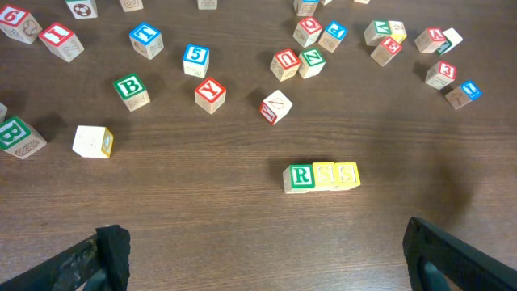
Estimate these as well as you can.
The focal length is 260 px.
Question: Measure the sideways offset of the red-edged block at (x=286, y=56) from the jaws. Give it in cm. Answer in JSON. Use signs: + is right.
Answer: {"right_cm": 4.1}

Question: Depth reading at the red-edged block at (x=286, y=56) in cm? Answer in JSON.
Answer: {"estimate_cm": 38.6}

